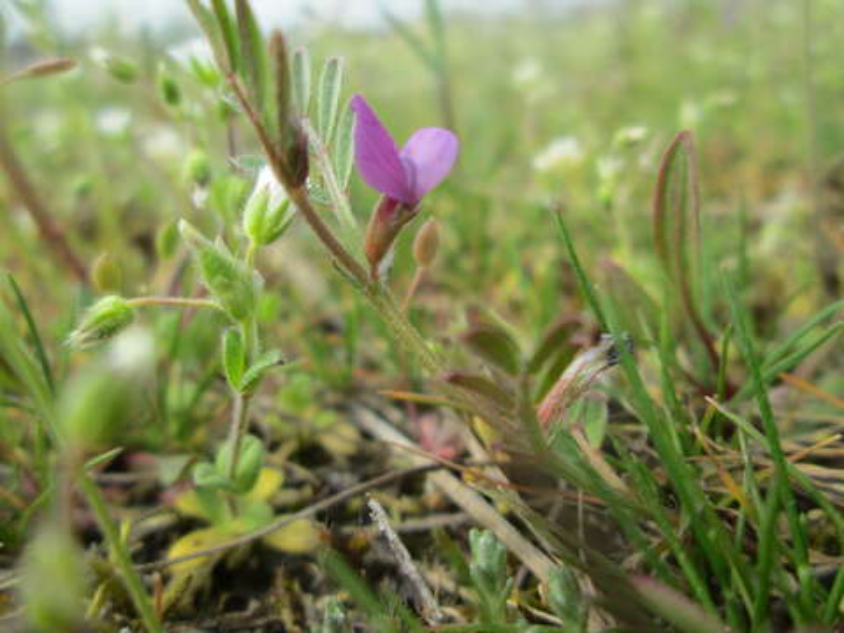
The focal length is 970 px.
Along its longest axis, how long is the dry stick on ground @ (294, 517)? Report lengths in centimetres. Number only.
3.1
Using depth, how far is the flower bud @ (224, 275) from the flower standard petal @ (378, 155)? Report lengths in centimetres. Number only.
1.6
